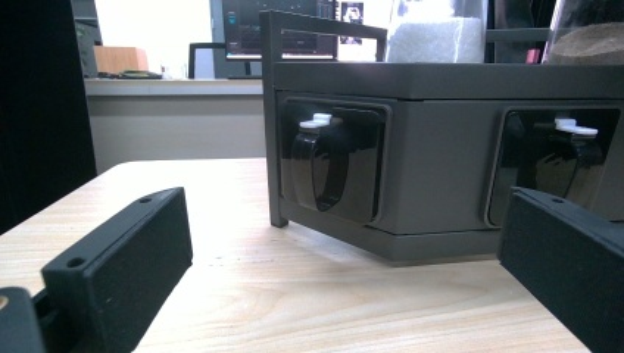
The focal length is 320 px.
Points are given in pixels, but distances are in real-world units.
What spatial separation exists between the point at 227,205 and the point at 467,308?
215 mm

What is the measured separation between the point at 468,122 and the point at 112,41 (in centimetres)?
462.3

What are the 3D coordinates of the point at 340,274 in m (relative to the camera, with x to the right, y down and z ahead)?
(0.017, 0.058, 0.192)

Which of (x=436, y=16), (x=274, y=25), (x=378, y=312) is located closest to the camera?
(x=378, y=312)

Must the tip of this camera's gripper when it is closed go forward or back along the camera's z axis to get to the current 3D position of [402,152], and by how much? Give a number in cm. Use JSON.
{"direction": "forward", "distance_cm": 5.6}

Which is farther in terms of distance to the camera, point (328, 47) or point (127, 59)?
point (127, 59)

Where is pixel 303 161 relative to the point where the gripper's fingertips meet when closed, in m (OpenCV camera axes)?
(-0.014, -0.016, 0.058)

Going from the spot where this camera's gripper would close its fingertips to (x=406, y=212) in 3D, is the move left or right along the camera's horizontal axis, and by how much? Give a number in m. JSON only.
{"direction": "right", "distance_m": 0.044}

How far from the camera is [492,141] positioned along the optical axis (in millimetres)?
178

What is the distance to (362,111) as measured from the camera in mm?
175

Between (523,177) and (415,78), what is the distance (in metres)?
0.088

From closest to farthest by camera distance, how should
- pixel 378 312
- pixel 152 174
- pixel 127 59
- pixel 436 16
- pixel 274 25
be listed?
pixel 378 312, pixel 274 25, pixel 436 16, pixel 152 174, pixel 127 59

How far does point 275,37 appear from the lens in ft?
0.678

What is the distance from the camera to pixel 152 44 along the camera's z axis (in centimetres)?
376.3

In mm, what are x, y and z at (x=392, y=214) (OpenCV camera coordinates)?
(46, 21, 184)

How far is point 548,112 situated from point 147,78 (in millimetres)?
1705

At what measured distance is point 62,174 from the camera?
3.894 ft

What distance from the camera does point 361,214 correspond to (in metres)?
0.193

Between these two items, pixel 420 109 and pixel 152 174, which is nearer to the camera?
pixel 420 109

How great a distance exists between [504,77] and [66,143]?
143.9 cm

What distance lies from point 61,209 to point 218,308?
23.0 cm

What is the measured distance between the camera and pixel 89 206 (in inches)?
11.86

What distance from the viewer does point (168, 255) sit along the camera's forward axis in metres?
0.082

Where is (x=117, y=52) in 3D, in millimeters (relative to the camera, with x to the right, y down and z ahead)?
(-2171, -1394, 3535)

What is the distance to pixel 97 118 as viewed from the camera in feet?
4.834

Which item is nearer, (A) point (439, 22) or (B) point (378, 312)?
(B) point (378, 312)

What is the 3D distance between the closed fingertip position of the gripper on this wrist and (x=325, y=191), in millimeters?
76
